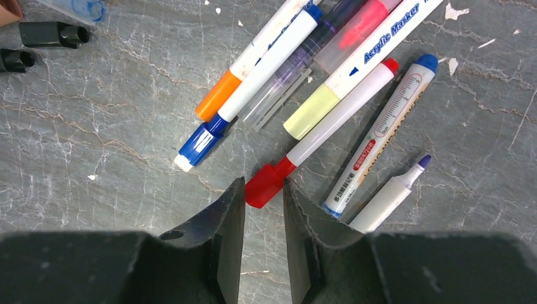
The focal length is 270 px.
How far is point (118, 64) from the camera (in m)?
0.158
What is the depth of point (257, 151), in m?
0.161
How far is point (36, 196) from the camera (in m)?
0.188
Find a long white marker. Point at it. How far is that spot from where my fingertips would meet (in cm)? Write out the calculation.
Where the fingertips would meet: at (264, 183), depth ≈ 15.0 cm
Long white marker: at (413, 85), depth ≈ 13.3 cm
Forward = object depth − fingertip depth = 13.3 − 15.0 = -1.7 cm
Right of the fingertips ≈ 7.3 cm
Down from the fingertips ≈ -5.0 cm
Distance = √(forward² + right² + down²) = √((-1.7)² + 7.3² + (-5.0)²) = 9.0 cm
